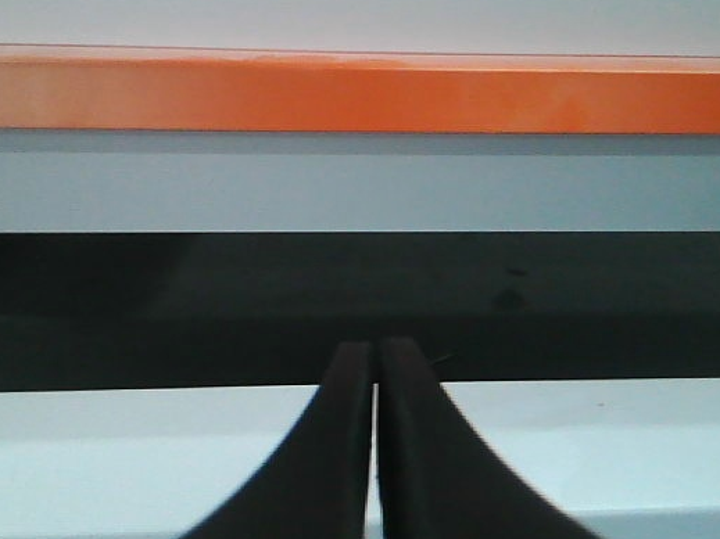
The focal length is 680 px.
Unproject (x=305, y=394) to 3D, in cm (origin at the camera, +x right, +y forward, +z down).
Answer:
(-1.9, 25.3, 4.5)

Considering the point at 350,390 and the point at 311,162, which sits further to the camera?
the point at 311,162

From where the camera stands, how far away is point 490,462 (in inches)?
3.19

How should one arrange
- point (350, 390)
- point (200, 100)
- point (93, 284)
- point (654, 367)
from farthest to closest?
point (93, 284) → point (654, 367) → point (200, 100) → point (350, 390)

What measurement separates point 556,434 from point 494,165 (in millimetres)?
95

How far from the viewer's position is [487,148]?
0.22 metres

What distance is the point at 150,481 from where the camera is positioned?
221 millimetres

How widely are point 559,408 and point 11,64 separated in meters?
0.21

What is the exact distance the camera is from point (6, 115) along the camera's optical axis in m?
0.20

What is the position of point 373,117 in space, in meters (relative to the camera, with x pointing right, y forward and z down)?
(0.004, 0.201, -0.045)

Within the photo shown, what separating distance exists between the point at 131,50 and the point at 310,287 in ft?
0.64

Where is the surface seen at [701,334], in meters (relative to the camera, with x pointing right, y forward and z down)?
(0.170, 0.344, 0.032)

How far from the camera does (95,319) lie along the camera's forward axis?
1.127 feet

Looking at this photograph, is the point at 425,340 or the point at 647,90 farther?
the point at 425,340

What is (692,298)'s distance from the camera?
1.238ft

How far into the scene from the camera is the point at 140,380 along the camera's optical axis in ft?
0.98

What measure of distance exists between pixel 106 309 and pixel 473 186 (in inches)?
8.33

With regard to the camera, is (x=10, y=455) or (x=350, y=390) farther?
(x=10, y=455)

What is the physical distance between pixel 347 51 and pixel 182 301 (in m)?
0.19

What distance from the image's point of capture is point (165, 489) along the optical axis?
21.9cm

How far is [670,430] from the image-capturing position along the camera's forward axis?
0.24 m

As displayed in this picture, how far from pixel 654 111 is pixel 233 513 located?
18.2cm

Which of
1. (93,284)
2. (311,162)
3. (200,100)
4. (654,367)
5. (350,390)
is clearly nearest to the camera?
(350,390)
